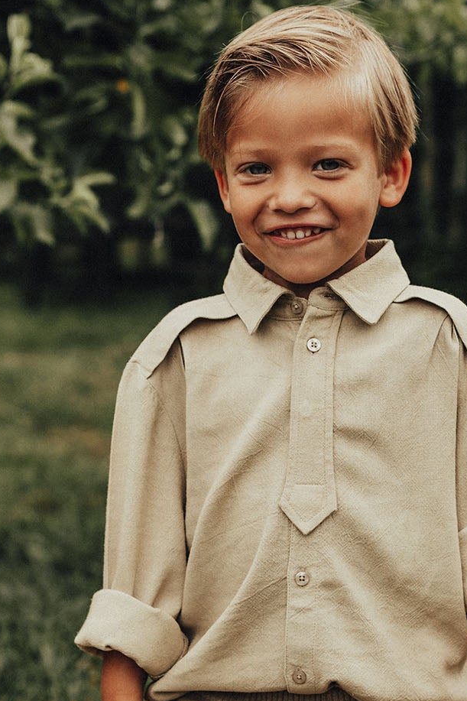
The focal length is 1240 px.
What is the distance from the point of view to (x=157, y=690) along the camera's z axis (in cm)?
176

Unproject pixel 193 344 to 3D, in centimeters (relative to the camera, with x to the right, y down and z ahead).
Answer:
(-6, -1, 177)

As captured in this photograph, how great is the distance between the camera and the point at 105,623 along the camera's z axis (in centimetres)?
170

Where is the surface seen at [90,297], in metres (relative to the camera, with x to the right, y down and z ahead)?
(-1.61, -0.59, 14.24)

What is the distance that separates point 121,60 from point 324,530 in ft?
5.51

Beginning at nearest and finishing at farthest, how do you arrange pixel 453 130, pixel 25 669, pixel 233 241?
1. pixel 25 669
2. pixel 233 241
3. pixel 453 130

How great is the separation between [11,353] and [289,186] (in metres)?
9.06

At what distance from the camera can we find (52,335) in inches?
447

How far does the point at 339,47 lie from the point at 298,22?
0.28ft

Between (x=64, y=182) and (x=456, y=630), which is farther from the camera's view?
(x=64, y=182)

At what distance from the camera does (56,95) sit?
3.27m

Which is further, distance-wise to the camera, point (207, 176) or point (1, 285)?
point (1, 285)

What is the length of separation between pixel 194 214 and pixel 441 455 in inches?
56.9

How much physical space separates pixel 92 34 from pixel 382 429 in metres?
1.98

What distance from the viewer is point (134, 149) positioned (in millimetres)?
3114

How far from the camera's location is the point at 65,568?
183 inches

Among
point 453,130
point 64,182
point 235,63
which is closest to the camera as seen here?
point 235,63

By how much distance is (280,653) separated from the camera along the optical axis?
166 cm

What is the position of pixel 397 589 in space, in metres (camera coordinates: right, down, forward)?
(0.23, 0.33, 1.69)

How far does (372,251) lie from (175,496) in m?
0.46

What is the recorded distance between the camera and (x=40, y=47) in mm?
3264

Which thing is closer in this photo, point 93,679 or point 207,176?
point 93,679

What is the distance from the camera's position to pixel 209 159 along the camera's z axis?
71.9 inches
